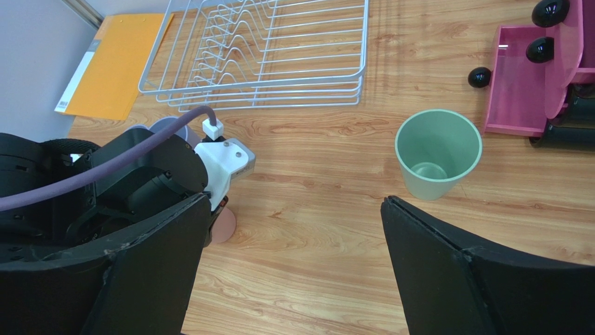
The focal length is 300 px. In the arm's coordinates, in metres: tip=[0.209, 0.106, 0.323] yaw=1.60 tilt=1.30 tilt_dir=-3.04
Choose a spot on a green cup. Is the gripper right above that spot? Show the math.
Green cup: pixel (438, 150)
Where the gripper would land: (358, 262)
Gap right in the image ≈ 0.126 m
Gap up in the image ≈ 0.137 m
Image right, in the arm's axes = (cos(yaw), sin(yaw)) = (cos(1.60), sin(1.60)) = (-0.029, 1.000)
Image up, in the arm's axes = (-sin(yaw), cos(yaw)) = (-1.000, -0.029)
Move = gap right · image right + gap up · image up = 0.126 · (-0.029, 1.000) + 0.137 · (-1.000, -0.029) = (-0.141, 0.122) m
New position = tip + move = (0.209, 0.106) + (-0.141, 0.122) = (0.068, 0.228) m
Distance to move = √((-0.141)² + 0.122²) = 0.186 m
Lined up (within 0.02 m)? 0.186 ≥ 0.02, so no
